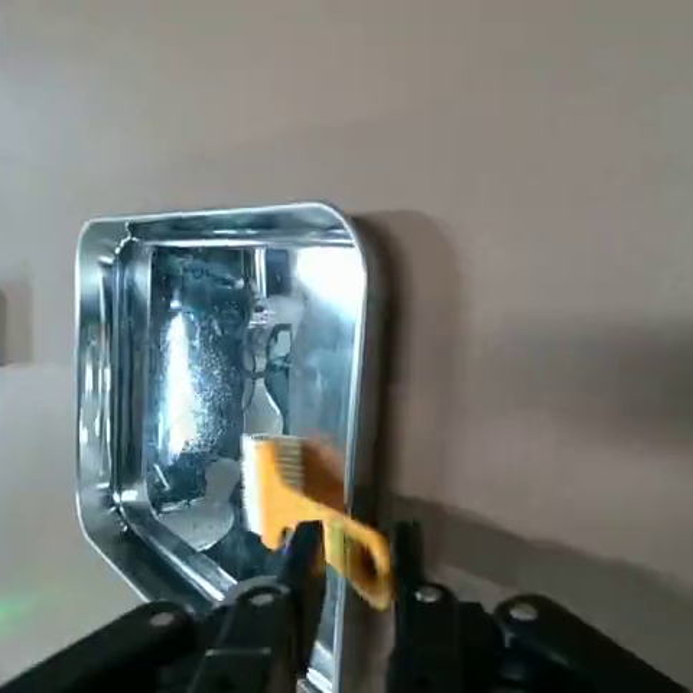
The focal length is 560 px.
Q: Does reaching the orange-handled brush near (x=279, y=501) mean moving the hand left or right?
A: left
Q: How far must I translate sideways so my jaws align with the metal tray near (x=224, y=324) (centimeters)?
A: left 7.4
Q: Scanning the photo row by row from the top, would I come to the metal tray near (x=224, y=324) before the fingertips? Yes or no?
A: Yes
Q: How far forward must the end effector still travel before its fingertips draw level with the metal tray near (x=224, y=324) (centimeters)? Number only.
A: 12.5
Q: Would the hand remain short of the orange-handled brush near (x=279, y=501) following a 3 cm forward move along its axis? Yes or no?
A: Yes
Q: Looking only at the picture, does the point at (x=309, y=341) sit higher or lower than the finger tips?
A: Higher
